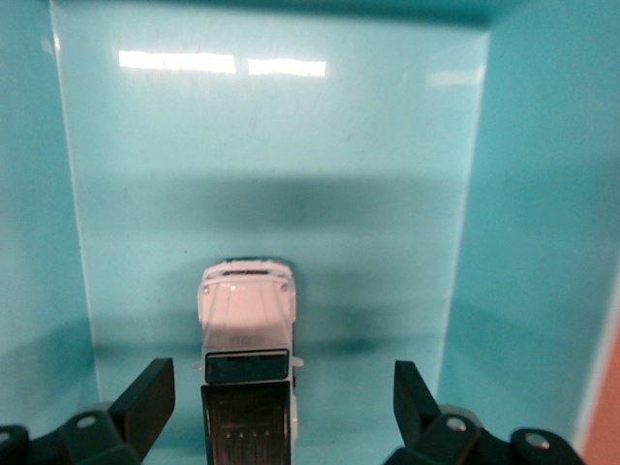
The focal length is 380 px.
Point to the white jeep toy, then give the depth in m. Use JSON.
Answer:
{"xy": [246, 333], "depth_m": 0.189}

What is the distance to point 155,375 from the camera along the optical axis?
0.13 meters

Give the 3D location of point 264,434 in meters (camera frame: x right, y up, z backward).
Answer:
(-0.023, -0.096, -0.177)

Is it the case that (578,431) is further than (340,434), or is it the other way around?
(340,434)

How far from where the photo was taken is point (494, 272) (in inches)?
7.67

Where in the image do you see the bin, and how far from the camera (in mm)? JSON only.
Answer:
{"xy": [505, 194], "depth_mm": 186}

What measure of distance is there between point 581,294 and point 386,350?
0.12 metres

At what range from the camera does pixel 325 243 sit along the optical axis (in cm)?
21.8

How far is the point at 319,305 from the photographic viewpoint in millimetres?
228

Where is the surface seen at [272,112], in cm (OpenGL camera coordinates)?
(-2.1, 6.3, -19.6)

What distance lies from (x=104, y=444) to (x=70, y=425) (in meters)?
0.01

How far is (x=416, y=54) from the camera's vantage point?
19.5cm

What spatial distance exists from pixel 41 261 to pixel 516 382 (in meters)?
0.23

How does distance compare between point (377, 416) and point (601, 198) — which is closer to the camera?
point (601, 198)

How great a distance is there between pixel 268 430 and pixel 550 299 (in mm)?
140

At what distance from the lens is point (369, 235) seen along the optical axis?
21.9 cm

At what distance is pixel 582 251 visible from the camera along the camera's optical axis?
14.4 cm

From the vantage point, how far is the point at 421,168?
212mm

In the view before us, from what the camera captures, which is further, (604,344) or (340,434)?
(340,434)
